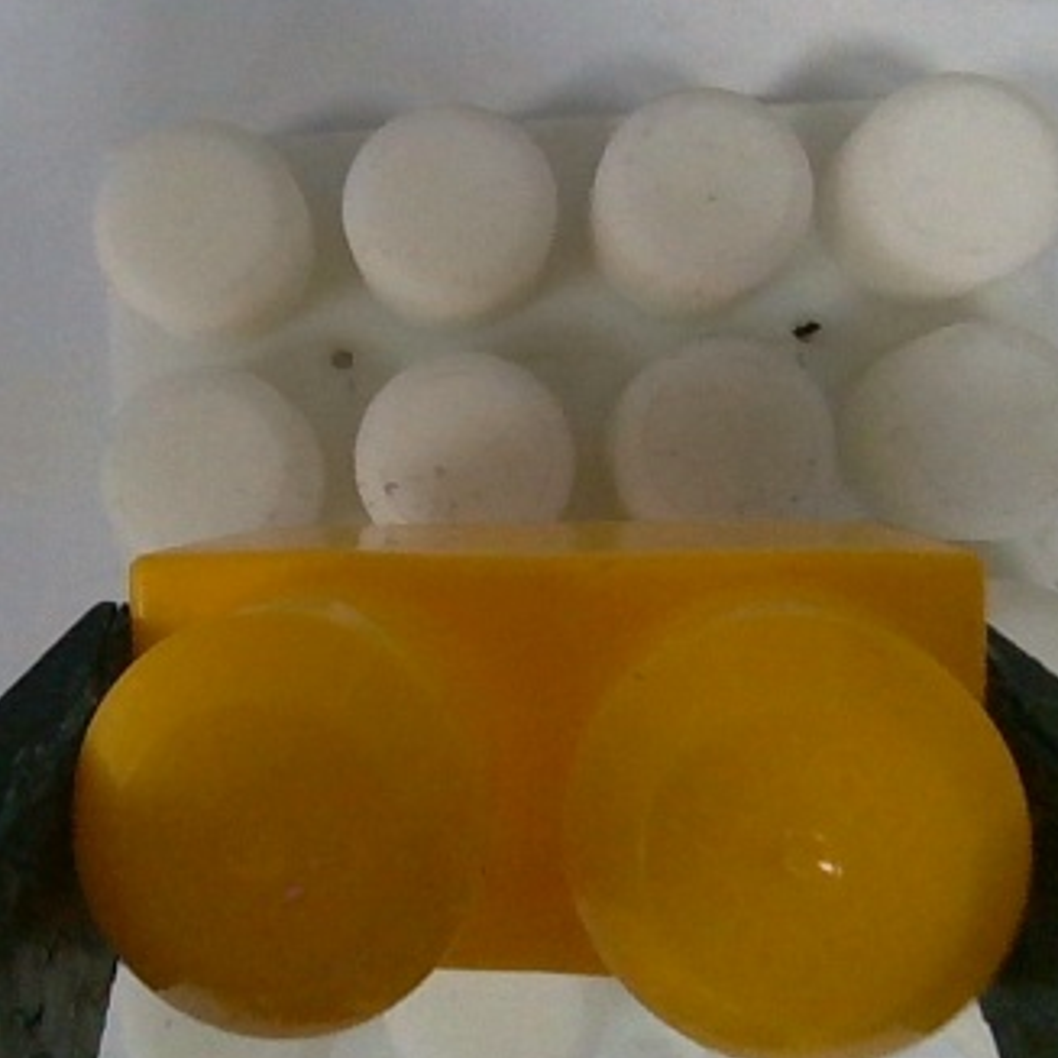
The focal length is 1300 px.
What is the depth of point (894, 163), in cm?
16.2
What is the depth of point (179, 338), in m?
0.175
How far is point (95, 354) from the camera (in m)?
0.183
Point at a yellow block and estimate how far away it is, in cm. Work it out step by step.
Pixel: (690, 761)
Opposite edges: (79, 794), (1020, 794)
Apparent span = 1020 - 79 = 941 px
True span ≈ 5.5 cm
Distance = focal length * true span / apparent span = 1300 * 5.5 / 941 = 7.6 cm
